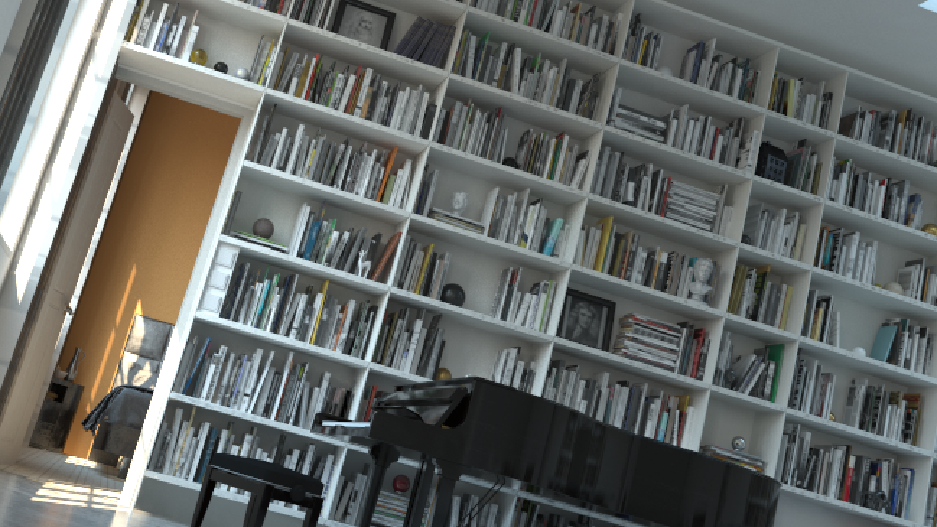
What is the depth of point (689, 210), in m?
6.71
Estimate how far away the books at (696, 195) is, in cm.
672.2
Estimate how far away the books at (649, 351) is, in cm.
649.7
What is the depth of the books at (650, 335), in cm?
651.3
